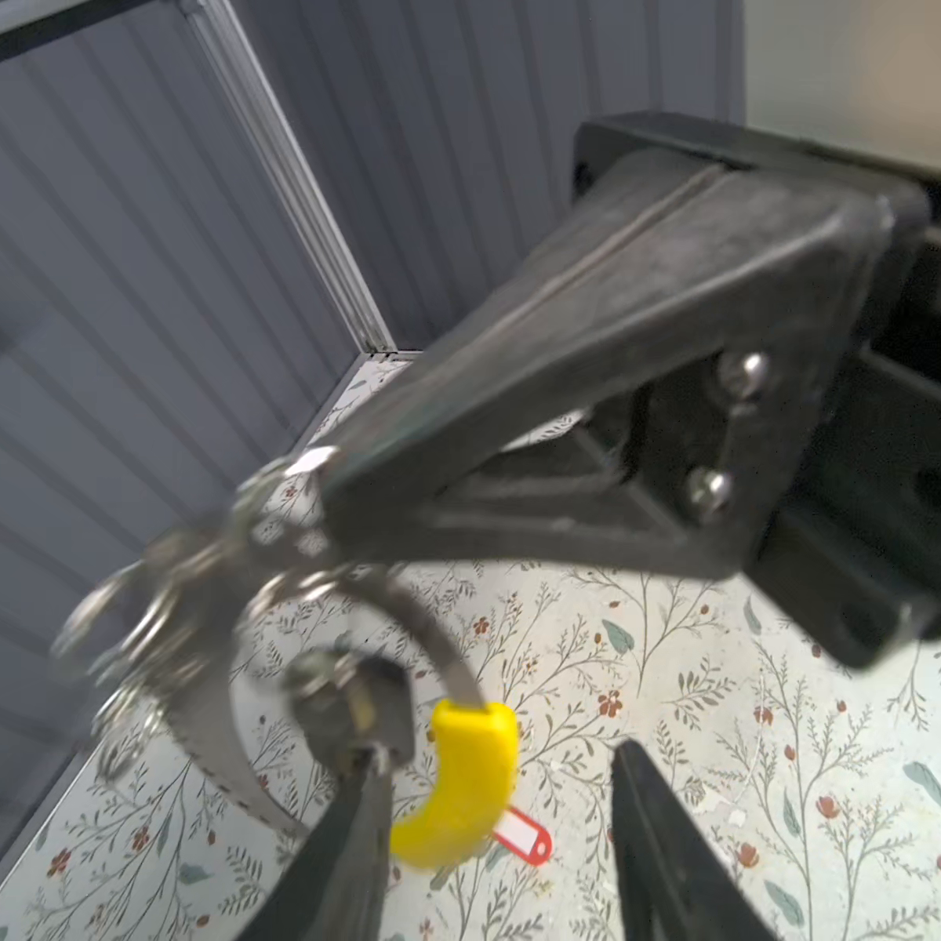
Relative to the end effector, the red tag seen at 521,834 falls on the right.
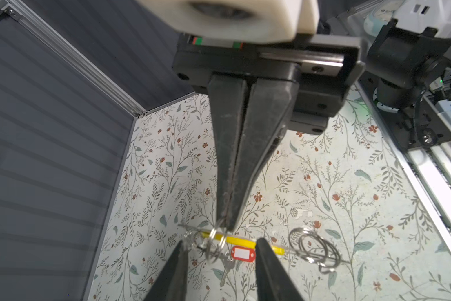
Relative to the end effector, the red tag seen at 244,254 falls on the right.
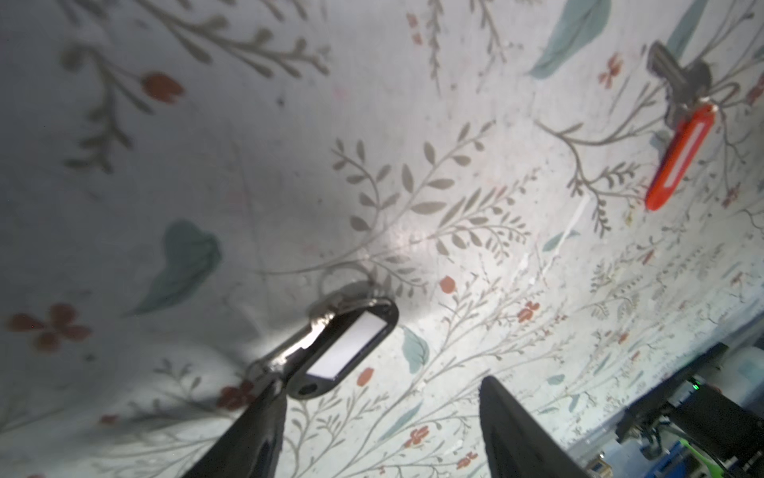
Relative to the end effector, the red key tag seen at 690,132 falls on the right.
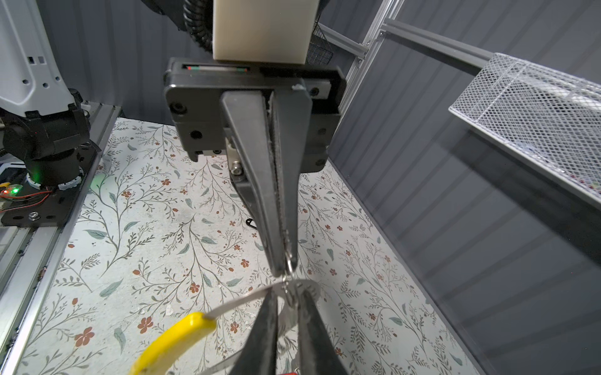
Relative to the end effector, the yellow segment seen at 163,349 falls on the left.
